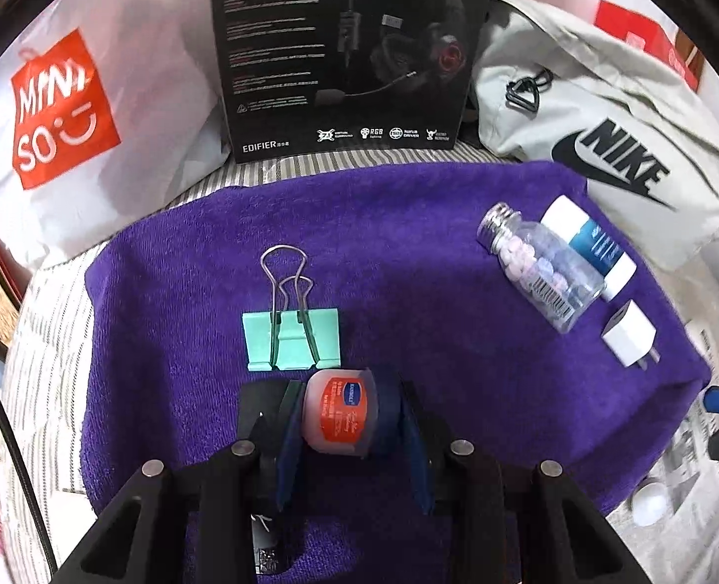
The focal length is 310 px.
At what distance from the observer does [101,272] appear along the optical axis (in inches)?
4.78

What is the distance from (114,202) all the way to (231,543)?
0.717ft

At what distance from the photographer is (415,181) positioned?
0.18 m

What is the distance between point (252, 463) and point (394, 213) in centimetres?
15.9

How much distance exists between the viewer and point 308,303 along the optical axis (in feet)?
0.49

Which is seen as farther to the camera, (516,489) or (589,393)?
(589,393)

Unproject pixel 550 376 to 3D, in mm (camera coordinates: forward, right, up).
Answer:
(133, 101, -43)

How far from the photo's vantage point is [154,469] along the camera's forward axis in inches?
2.29

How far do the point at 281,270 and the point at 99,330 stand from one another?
102 mm

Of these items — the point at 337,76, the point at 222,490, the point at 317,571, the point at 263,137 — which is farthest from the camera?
the point at 263,137

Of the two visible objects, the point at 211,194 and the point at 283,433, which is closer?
the point at 283,433

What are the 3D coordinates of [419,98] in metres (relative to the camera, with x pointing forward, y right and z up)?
(0.224, 0.053, 0.170)

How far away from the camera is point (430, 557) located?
0.08 m

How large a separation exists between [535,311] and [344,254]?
11.7 centimetres

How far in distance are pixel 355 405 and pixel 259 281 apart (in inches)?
3.48

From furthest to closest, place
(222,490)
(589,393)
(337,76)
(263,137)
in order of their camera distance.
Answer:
(263,137) → (337,76) → (589,393) → (222,490)

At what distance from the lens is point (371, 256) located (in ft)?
0.56

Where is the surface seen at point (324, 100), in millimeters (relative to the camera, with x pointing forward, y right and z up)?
(211, -27, 156)

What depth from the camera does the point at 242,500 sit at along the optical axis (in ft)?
0.19

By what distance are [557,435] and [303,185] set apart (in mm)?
189

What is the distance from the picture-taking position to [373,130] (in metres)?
0.24

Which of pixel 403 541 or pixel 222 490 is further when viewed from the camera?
pixel 403 541

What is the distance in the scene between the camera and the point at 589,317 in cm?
15.7
